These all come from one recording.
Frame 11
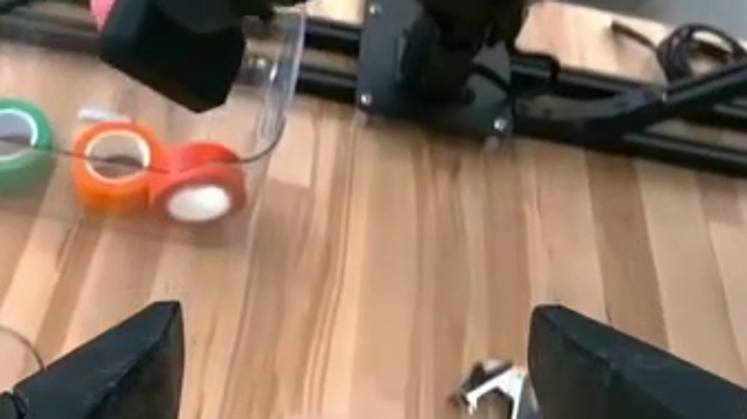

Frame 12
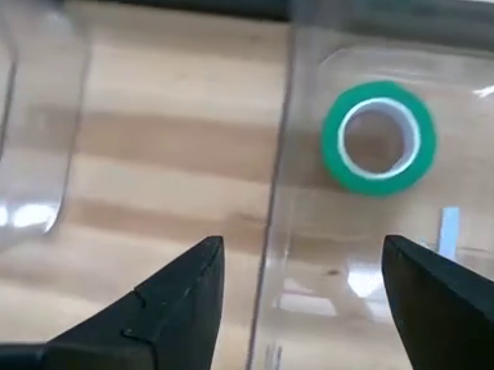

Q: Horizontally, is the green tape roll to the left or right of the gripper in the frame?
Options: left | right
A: right
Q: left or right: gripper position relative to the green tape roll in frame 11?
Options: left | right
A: right
